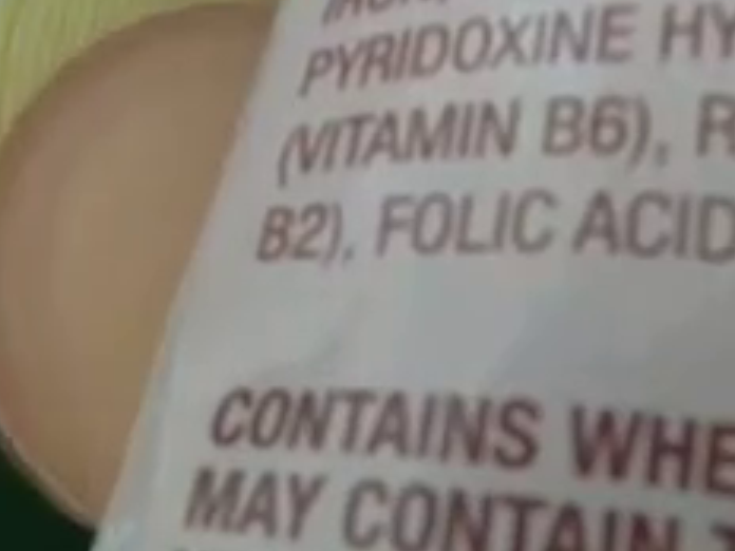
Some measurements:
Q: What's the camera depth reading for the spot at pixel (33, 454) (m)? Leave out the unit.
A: 0.332
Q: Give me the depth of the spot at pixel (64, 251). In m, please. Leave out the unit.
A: 0.334
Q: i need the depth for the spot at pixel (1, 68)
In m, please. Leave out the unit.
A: 0.350
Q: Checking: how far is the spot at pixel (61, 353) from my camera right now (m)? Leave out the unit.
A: 0.334
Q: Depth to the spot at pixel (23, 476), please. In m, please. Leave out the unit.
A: 0.349
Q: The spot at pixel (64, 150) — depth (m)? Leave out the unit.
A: 0.337
